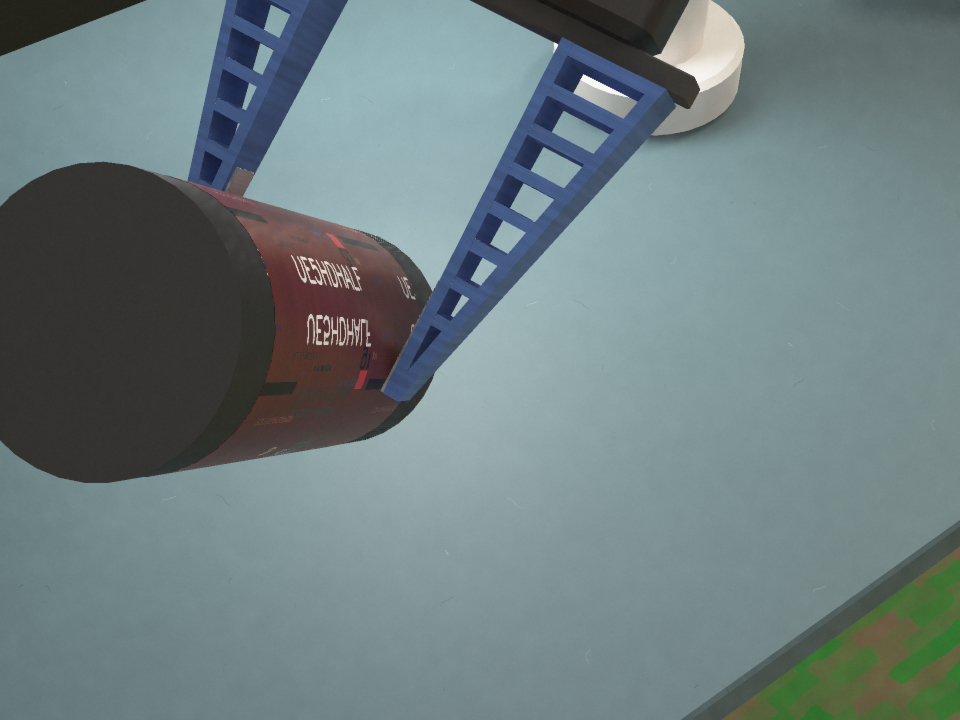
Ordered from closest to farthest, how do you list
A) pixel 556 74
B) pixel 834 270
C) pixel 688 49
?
pixel 556 74
pixel 834 270
pixel 688 49

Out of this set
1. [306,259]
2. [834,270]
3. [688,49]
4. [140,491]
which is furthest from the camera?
[688,49]

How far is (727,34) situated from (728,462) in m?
0.302

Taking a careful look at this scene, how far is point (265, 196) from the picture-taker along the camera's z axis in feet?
2.542

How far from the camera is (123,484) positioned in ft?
2.106

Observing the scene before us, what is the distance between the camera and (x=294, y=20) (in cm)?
32.7

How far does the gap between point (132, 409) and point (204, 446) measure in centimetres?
1.5

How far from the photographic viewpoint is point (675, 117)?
78.9 cm

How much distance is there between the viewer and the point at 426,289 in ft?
1.181

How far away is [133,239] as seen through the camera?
0.807ft

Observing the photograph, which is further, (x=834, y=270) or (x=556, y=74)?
(x=834, y=270)

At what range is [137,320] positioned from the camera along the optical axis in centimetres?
24.6

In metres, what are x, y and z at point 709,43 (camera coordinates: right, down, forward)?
(0.140, -0.193, 0.805)

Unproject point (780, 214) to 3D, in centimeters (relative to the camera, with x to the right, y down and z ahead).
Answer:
(17.2, -8.3, 75.7)

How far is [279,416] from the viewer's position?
27.3cm

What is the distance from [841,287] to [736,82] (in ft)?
0.537

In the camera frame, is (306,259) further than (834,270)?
No

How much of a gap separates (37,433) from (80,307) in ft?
0.084

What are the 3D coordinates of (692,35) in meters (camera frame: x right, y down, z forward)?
(0.126, -0.192, 0.783)

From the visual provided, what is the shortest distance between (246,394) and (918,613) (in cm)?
143.1

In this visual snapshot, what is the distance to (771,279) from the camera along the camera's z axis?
723 mm

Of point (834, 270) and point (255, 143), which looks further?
point (834, 270)

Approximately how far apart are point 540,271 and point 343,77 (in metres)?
0.213
